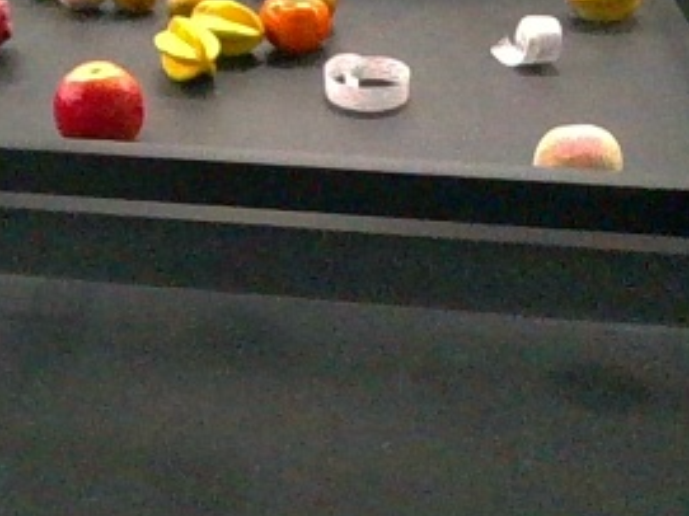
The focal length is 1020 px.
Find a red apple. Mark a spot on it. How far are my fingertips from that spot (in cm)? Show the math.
Where the fingertips would meet: at (317, 419), depth ≈ 10.0 cm
Red apple: at (97, 97), depth ≈ 105.5 cm
Ahead = object depth - fingertip depth = 105.5 - 10.0 = 95.5 cm
Right of the fingertips ≈ -15.4 cm
Down from the fingertips ≈ -12.0 cm
Total distance = √(ahead² + right² + down²) = √(95.5² + (-15.4)² + (-12.0)²) = 97.5 cm
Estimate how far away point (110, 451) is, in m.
0.693
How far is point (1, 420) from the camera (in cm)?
71.9
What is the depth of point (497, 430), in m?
0.702
